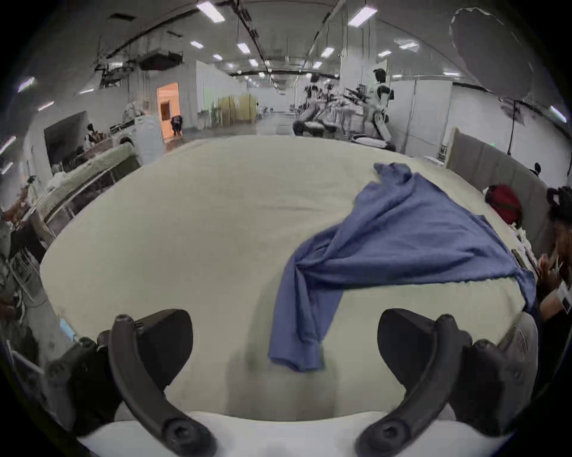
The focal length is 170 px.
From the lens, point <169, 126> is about 4.902 m away.
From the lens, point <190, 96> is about 4.383 m away.
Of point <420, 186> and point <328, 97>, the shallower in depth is point <420, 186>.
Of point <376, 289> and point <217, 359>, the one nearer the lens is point <217, 359>.
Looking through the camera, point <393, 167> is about 0.415 m away.
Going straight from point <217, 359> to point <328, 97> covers 4.460 m.
